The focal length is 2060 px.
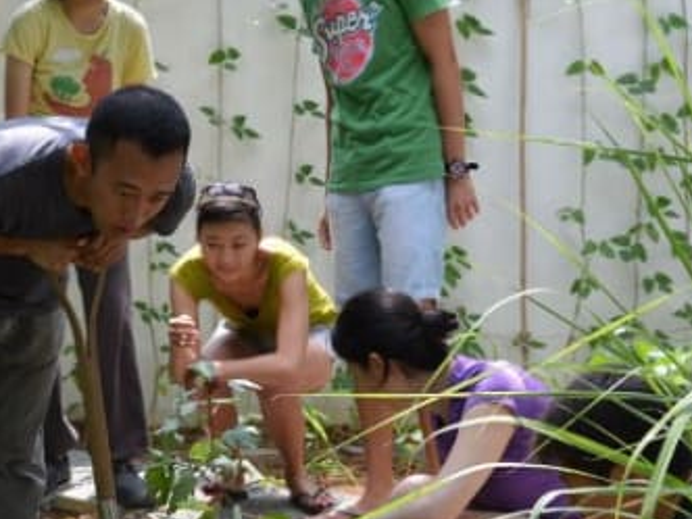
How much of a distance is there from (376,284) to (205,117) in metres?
1.72

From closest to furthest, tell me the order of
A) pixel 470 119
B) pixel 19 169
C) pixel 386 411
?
pixel 19 169
pixel 386 411
pixel 470 119

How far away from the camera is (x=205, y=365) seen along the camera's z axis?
4150 mm

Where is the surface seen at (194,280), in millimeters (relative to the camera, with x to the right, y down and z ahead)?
(-390, 53, 5323)

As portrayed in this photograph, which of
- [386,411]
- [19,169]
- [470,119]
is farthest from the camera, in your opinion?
[470,119]

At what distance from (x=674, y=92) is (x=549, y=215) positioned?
665 millimetres

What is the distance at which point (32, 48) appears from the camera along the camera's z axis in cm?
551

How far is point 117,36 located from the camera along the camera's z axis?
18.4 ft

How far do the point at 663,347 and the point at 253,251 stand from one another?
8.96ft

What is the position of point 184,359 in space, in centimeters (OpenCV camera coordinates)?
(-38, 24, 490)

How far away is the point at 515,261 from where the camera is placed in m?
7.05

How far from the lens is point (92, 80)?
5.56 metres

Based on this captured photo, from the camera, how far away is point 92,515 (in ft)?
17.8

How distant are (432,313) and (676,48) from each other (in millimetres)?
3106

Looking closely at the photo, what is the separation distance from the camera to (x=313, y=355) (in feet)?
17.0

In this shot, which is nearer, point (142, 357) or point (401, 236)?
point (401, 236)

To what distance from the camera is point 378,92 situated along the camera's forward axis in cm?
532

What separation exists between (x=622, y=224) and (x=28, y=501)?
3.60 m

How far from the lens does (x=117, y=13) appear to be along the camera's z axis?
5.64m

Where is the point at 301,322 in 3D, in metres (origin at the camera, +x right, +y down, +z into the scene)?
(-0.11, 0.15, 5.10)

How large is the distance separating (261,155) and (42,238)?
356 cm

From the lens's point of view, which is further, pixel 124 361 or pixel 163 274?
pixel 163 274

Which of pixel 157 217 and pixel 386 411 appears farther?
pixel 386 411
